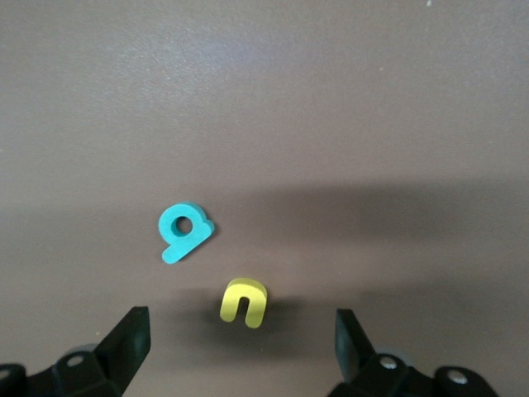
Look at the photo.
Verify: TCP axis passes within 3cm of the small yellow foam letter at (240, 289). Yes.
